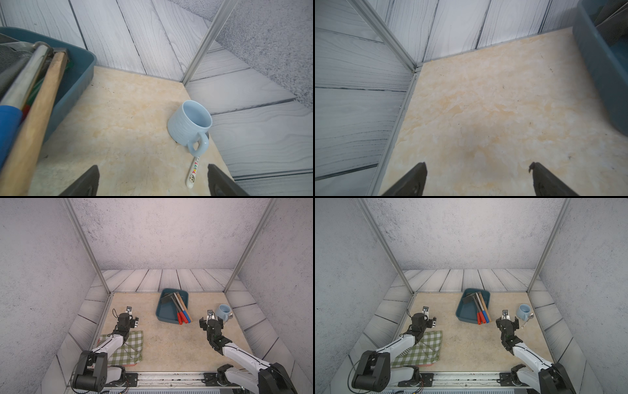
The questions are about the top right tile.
Your fingertips get to the box seen at (602,76) if you move the hand 221mm to the right, 43mm up and 127mm forward.
